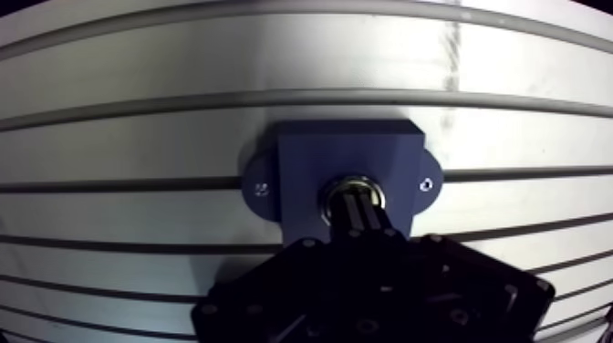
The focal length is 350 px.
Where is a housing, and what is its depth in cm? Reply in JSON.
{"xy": [306, 164], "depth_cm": 17.6}
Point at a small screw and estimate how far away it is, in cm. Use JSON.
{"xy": [263, 190], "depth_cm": 19.7}
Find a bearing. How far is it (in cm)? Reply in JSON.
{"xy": [351, 181], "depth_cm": 17.6}
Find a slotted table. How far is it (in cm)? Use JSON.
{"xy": [137, 137], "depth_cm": 19.2}
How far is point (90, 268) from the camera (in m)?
0.24
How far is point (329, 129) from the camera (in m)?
0.18
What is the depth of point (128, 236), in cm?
22.2
